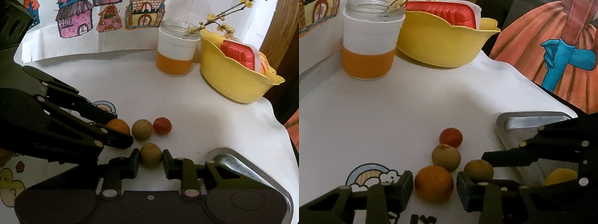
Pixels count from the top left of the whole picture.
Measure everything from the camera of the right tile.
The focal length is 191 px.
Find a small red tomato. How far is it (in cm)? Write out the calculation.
Location: (450, 137)
Edge pixels: (440, 133), (462, 140)
Span in pixels = √((462 - 440)² + (140 - 133)²) = 23 px
Real span ≈ 2.4 cm
Distance from the camera = focal length × real span / span in pixels = 191 × 2.4 / 23 = 19.9 cm
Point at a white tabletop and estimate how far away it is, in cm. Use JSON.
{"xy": [386, 116], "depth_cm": 21.2}
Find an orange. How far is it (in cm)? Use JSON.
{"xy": [434, 183], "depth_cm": 14.8}
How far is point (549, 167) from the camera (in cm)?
22.6
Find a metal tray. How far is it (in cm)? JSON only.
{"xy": [512, 122], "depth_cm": 25.8}
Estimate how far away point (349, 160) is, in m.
0.162
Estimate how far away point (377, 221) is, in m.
0.066
